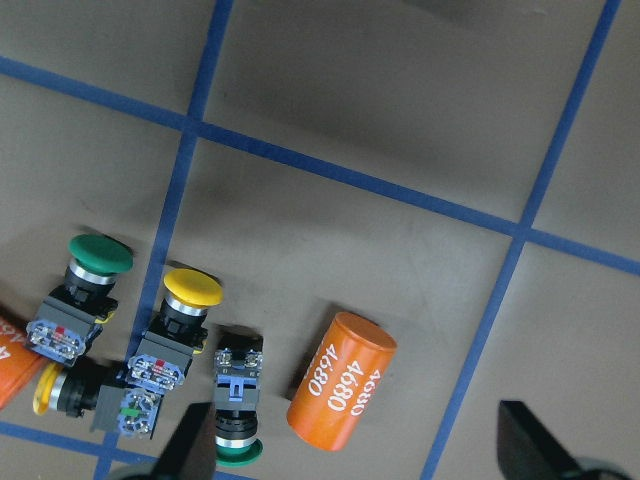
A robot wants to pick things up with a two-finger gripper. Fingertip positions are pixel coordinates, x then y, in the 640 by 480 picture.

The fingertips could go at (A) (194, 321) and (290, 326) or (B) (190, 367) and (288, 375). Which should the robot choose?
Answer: B

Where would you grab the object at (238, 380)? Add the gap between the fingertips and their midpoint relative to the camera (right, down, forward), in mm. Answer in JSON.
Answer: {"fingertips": [[202, 359], [278, 364]], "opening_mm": 52, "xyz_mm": [-58, 85, 320]}

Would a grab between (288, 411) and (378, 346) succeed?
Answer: No

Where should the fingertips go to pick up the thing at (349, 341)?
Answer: [[294, 353], [377, 391]]

